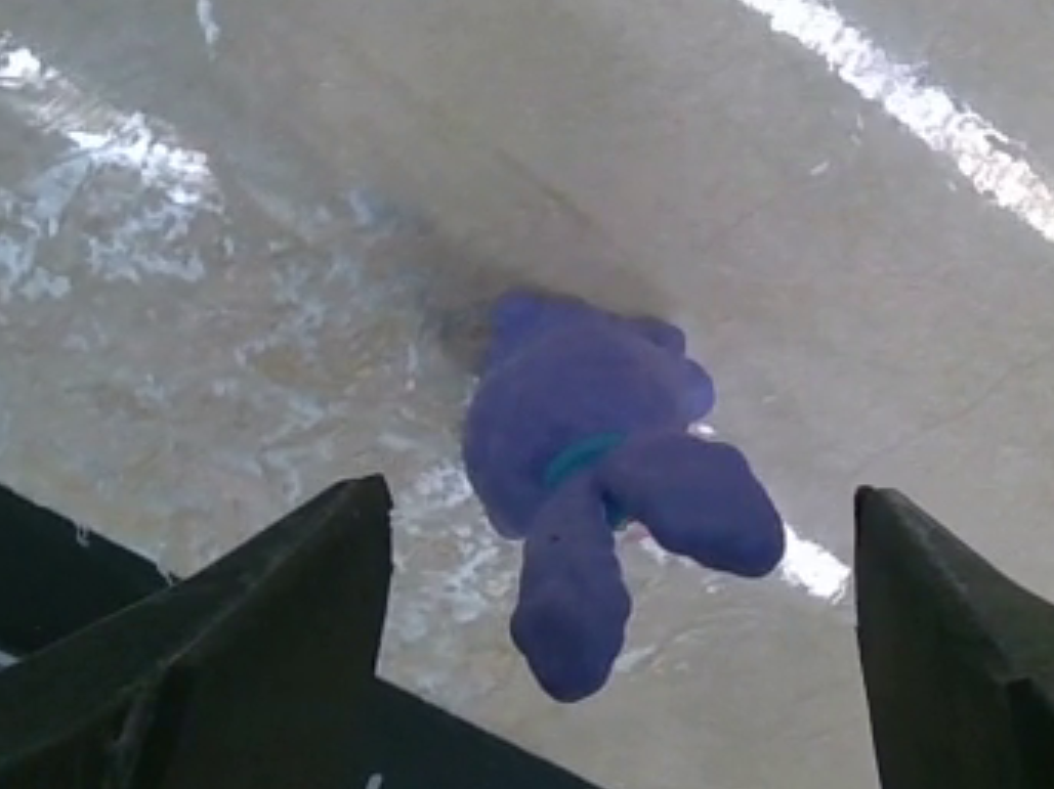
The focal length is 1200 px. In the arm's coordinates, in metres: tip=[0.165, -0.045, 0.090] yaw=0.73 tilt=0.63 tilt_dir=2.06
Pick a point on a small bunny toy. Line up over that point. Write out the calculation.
Small bunny toy: at (594, 495)
Going straight down, the gripper lands at: (615, 513)
Offset right in the image ~ -0.001 m
Offset up in the image ~ 0.001 m
Image right, in the arm's axes = (cos(yaw), sin(yaw)) = (cos(0.73), sin(0.73)) = (0.745, 0.667)
Image up, in the arm's axes = (-sin(yaw), cos(yaw)) = (-0.667, 0.745)
Move = offset right * image right + offset up * image up = -0.001 * (0.745, 0.667) + 0.001 * (-0.667, 0.745) = (-0.001, 0.000) m
New position = tip + move = (0.165, -0.045) + (-0.001, 0.000) = (0.164, -0.045) m
Length of the move = sqrt((-0.001)**2 + 0.000**2) = 0.001 m
Already lined up (within 0.02 m)? 0.001 < 0.02, so yes
